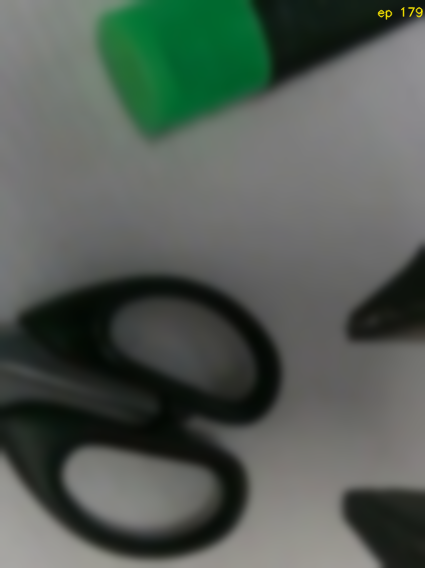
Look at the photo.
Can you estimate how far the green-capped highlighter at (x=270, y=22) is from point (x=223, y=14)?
12 mm
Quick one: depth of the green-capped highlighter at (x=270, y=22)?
Roughly 182 mm.
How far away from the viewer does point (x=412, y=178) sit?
The camera is 220 mm from point (x=412, y=178).
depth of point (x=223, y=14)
About 177 mm.
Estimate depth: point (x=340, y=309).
206 mm from the camera.
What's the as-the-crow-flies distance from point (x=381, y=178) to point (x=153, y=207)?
approx 69 mm
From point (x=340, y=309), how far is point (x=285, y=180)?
Roughly 37 mm.
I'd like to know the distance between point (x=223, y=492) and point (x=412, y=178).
It comes to 104 mm.
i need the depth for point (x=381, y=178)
It's about 215 mm away.
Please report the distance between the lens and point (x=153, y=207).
Roughly 183 mm from the viewpoint.
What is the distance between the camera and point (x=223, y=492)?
The camera is 182 mm from point (x=223, y=492).
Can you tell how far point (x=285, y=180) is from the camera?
200 mm from the camera.
